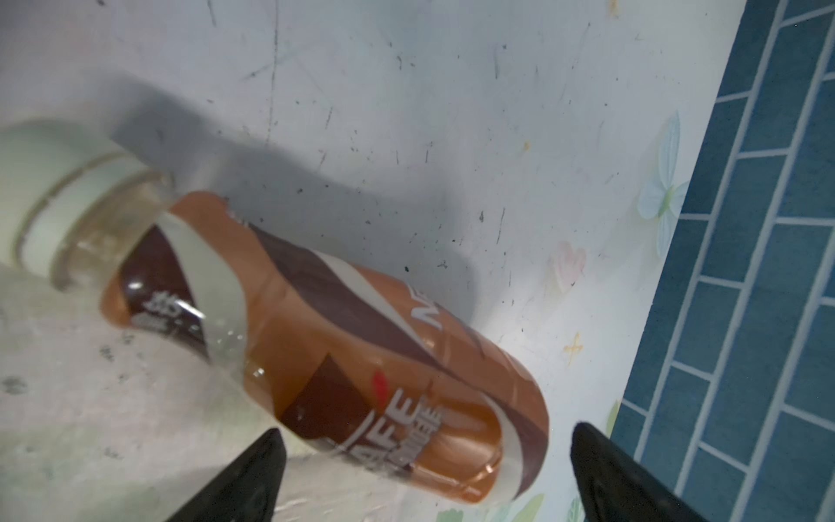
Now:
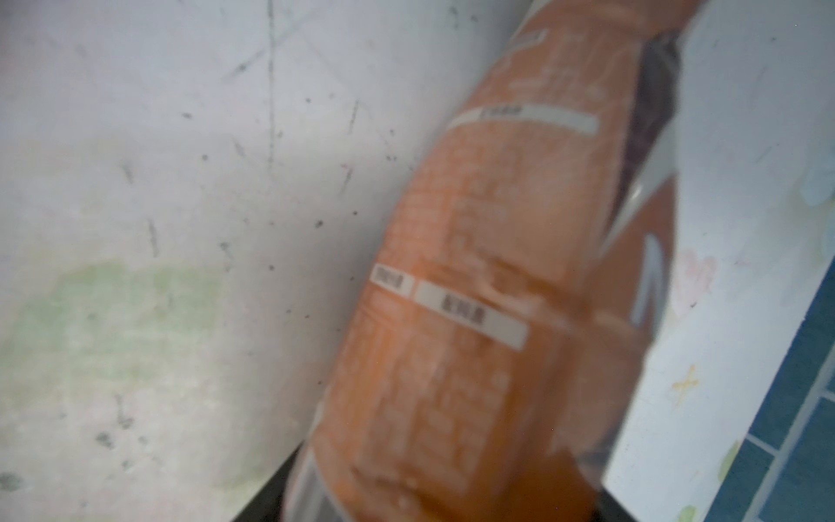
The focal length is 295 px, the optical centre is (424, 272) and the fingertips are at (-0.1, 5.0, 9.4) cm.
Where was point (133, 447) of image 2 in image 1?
[131, 361]
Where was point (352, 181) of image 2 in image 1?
[325, 162]
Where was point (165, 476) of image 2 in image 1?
[155, 391]
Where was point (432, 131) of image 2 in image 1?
[383, 134]
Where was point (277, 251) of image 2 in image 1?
[267, 208]
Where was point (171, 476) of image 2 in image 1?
[160, 392]
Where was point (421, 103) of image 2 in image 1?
[376, 115]
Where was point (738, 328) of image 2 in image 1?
[606, 306]
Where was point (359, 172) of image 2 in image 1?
[331, 156]
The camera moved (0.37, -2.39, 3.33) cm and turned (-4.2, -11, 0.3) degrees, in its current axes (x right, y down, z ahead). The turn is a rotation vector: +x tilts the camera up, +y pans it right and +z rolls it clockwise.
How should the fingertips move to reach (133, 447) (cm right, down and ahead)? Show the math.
Same point in image 1: (131, 361)
Lens distortion: small
With the camera's turn undone = (131, 361) rotated by (4.2, 11, -0.3) degrees = (230, 328)
Shift in y = 328 - 447 = -119 px
Pixels from centre = 328 - 272 = 56 px
Depth = (focal length * move down - pixels from centre * move ahead) / shift = (295 * (-2.39) - 56 * 3.33) / (-119) = (-705.05 - 186.48) / (-119) = -891.53 / (-119) = 7.5 cm
Right of the camera: about -7.5 cm
Down from the camera: about 4.2 cm
Offset = (right, down, depth) - fingertips = (-7.5, 4.2, 7.5) - (-0.1, 5.0, 9.4) = (-7.4, -0.8, -1.9) cm
Between the fingers? no
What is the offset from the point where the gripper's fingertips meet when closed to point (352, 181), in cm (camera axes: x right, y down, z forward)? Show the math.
Same point in image 1: (325, 162)
Lens distortion: small, but non-square pixels can throw off triangulation
Depth: about 8.0 cm
Right of the camera: about -2.0 cm
Down from the camera: about -2.3 cm
Offset = (right, down, depth) - fingertips = (-2.0, -2.3, 8.0) - (-0.1, 5.0, 9.4) = (-1.9, -7.3, -1.4) cm
Between the fingers? no
